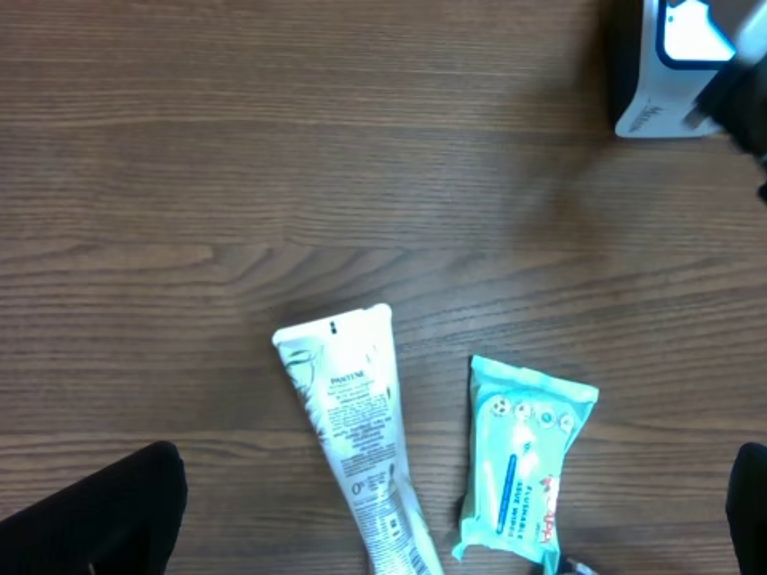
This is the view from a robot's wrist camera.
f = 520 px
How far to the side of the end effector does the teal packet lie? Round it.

right: 6cm

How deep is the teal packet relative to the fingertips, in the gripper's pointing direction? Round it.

20cm

